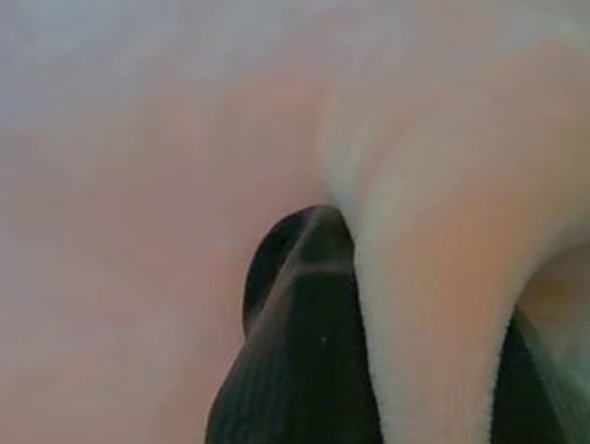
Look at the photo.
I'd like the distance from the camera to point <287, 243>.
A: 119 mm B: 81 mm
B: 81 mm
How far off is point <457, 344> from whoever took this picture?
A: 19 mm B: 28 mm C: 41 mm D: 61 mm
D: 61 mm
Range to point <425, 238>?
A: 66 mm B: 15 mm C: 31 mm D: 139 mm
A: 66 mm
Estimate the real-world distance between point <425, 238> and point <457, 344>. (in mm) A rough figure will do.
11 mm.
